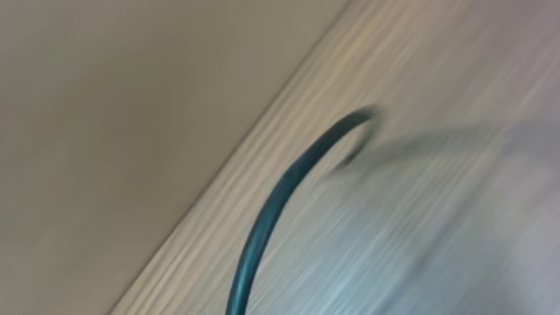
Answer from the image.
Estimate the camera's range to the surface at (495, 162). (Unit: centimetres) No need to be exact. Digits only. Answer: 32
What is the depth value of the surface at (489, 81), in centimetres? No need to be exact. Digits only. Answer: 35
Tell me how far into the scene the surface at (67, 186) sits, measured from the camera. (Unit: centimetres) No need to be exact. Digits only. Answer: 27
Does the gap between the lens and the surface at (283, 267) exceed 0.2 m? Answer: yes
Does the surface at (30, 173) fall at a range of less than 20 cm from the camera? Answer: no
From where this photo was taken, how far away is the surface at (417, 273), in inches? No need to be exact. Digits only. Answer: 12
